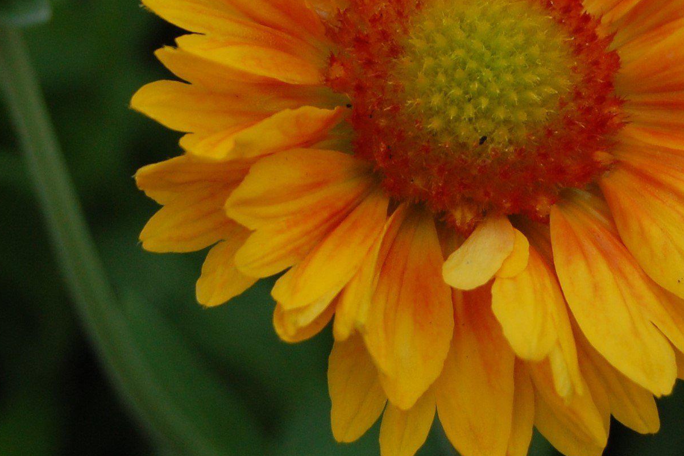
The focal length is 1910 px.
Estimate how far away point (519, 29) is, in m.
0.19
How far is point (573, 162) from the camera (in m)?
0.18
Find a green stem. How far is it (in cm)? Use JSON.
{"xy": [118, 330], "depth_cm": 19.3}
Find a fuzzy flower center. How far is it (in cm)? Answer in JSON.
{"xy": [475, 85], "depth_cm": 18.3}
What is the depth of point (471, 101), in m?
0.18
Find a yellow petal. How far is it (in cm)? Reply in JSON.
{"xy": [411, 309], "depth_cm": 16.8}
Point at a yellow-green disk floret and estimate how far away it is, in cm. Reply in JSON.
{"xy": [483, 65], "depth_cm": 18.4}
